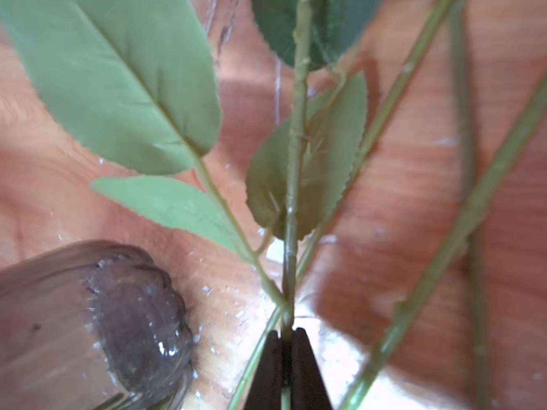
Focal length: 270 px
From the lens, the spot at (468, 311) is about 83 mm away.
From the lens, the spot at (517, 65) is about 70 mm away.
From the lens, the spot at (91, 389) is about 113 mm away.
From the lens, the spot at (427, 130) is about 83 mm away.
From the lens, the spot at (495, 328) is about 80 mm away.
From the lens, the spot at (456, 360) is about 87 mm away.
